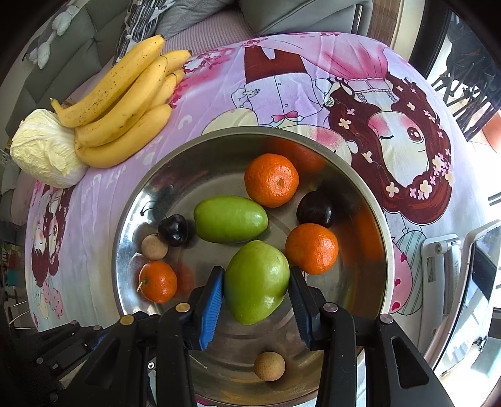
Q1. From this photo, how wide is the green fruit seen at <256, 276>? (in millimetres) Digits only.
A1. 37

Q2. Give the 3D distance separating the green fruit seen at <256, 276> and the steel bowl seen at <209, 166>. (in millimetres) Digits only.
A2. 110

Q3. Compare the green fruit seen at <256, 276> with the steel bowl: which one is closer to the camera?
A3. green fruit

